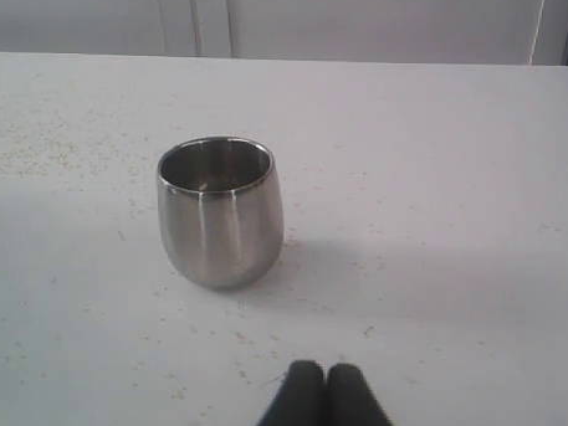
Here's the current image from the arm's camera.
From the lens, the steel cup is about 35.1 centimeters away.
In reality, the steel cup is 7.3 centimeters wide.
